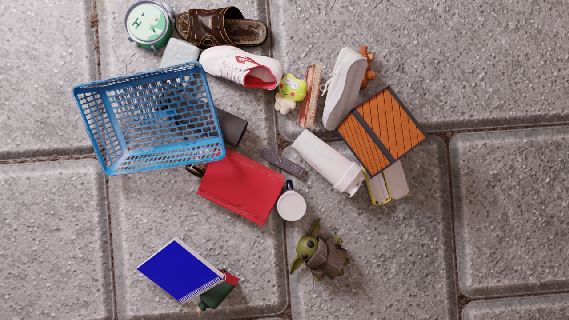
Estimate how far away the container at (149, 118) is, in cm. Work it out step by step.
Edge pixels: (87, 134), (215, 109)
Actual span across the view ≈ 34.3 cm
Span in the image = √((215 − 87)² + (134 − 109)²) = 130 px
Focal length ≈ 410 px
Depth = focal length × actual span ÷ span in the image = 410 × 34.3 ÷ 130 = 108.2 cm
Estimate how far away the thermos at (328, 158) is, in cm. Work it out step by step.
Edge pixels: (294, 141), (360, 186)
Actual span across the view ≈ 22.4 cm
Span in the image = √((360 − 294)² + (186 − 141)²) = 80 px
Depth = focal length × actual span ÷ span in the image = 410 × 22.4 ÷ 80 = 114.8 cm
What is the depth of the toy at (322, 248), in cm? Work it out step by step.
Edge pixels: (318, 218), (318, 281)
Actual span across the view ≈ 17.9 cm
Span in the image = 281 − 218 = 63 px
Depth = focal length × actual span ÷ span in the image = 410 × 17.9 ÷ 63 = 116.5 cm
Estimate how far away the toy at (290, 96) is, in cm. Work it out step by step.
Edge pixels: (301, 79), (282, 114)
Actual span across the view ≈ 11.4 cm
Span in the image = √((301 − 282)² + (114 − 79)²) = 40 px
Depth = focal length × actual span ÷ span in the image = 410 × 11.4 ÷ 40 = 116.8 cm
